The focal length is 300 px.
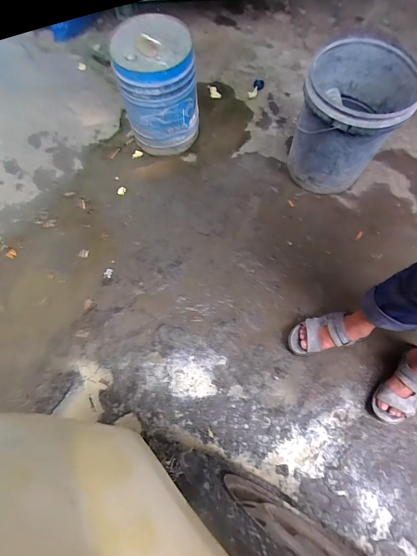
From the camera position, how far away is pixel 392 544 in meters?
0.768

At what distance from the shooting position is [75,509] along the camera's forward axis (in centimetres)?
24.9

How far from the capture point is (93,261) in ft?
3.537

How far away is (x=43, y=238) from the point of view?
3.684ft

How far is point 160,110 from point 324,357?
0.961 metres

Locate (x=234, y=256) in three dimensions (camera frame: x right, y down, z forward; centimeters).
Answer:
(9.2, -7.5, 106.8)

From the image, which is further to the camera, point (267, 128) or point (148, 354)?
point (267, 128)

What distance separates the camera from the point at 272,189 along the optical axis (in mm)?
1172

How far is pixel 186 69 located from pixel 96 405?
103.1 centimetres

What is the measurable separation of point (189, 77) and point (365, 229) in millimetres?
789

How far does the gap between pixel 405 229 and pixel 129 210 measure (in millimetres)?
1030

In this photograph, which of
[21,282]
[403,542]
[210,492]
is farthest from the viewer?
[21,282]

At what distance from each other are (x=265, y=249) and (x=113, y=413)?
0.718 metres

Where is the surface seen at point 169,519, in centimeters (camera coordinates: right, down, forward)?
(-3.4, 21.4, 26.9)

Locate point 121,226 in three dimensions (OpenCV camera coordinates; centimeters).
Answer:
(-32.2, -19.1, 112.2)

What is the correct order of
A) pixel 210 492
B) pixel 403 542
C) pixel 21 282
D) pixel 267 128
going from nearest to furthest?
pixel 210 492 < pixel 403 542 < pixel 21 282 < pixel 267 128

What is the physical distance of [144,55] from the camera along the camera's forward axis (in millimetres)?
922

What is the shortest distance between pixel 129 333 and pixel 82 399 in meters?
0.232

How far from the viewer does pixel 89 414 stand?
0.889 metres

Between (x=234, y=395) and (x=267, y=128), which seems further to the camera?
(x=267, y=128)

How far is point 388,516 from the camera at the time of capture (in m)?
0.784

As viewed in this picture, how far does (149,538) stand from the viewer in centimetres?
24.4

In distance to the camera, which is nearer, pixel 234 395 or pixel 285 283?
pixel 234 395
